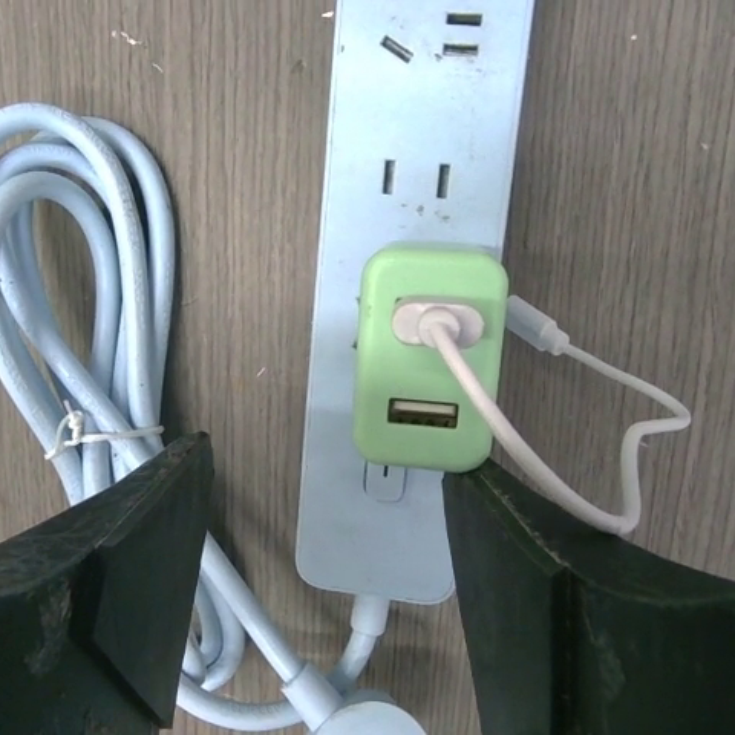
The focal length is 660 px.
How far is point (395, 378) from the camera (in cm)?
11.8
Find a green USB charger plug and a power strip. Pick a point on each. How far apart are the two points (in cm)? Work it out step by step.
Green USB charger plug: pixel (420, 424), depth ≈ 12.0 cm
Power strip: pixel (429, 54), depth ≈ 14.8 cm
Offset across the image ≈ 8.1 cm
Depth offset = 14.8 − 12.0 = 2.8 cm
Straight-line distance = √(offset across the image² + depth offset²) = √(8.1² + 2.8²) = 8.6 cm
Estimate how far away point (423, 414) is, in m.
0.119
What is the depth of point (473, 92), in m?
0.148
